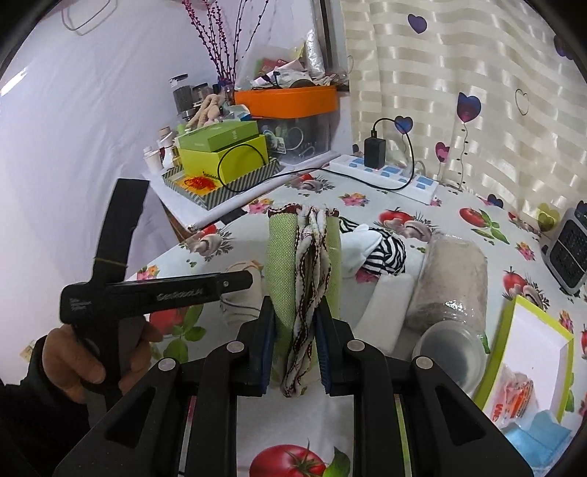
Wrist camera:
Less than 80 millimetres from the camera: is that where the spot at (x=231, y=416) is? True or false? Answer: True.
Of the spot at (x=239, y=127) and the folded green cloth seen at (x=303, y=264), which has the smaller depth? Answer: The folded green cloth seen at (x=303, y=264).
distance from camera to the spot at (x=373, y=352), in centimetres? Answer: About 7.2 centimetres.
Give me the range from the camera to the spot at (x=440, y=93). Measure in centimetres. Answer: About 31.7 centimetres.
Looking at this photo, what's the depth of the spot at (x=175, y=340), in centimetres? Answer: About 23.3 centimetres.
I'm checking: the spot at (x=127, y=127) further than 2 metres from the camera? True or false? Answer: False.
